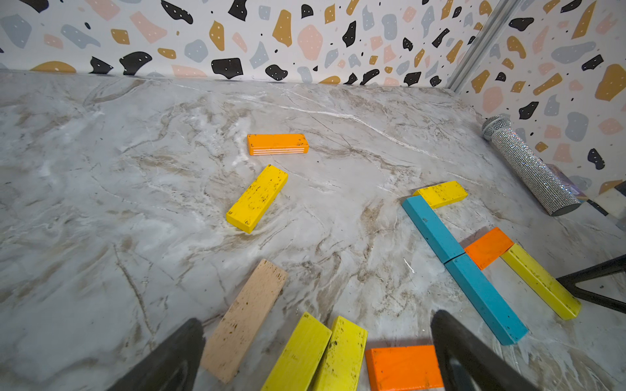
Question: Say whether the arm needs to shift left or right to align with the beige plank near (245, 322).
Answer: left

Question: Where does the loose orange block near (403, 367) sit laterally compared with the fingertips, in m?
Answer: right: 0.080 m

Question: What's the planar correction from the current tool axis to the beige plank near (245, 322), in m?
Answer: left: 0.052 m and down: 0.074 m

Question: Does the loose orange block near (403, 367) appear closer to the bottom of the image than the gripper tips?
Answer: yes

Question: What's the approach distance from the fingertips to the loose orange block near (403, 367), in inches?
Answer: roughly 1.8 in

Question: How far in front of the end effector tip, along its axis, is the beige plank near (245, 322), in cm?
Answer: roughly 5.7 cm

